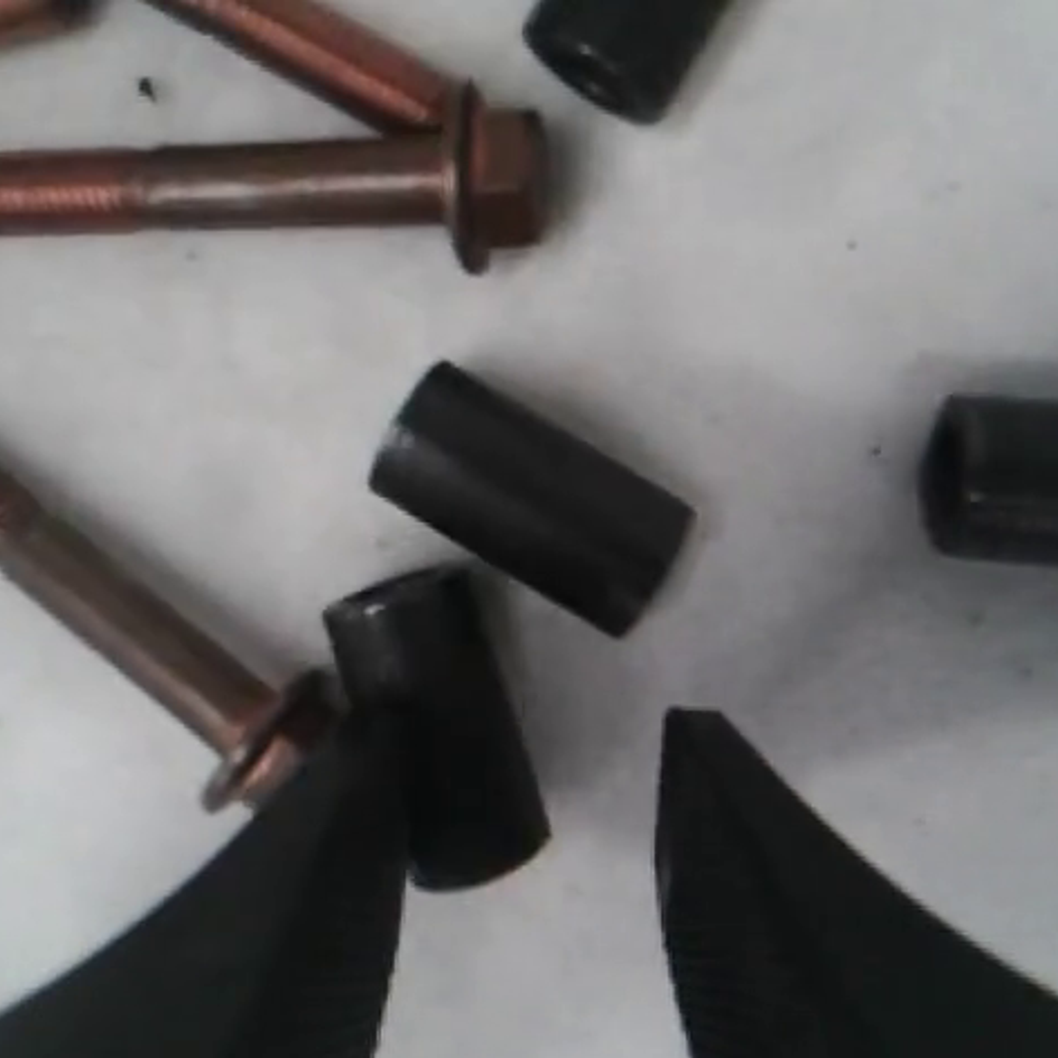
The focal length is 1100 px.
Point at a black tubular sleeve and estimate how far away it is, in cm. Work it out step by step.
Position in the image: (444, 727)
Edges: (389, 578), (485, 882)
Apparent span = √((485 − 389)² + (882 − 578)²) = 319 px
Actual span ≈ 3.5 cm
Depth = focal length × actual span ÷ apparent span = 1100 × 3.5 ÷ 319 = 12.1 cm
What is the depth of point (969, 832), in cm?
13.7
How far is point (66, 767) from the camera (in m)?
0.15
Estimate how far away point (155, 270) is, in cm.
13.9
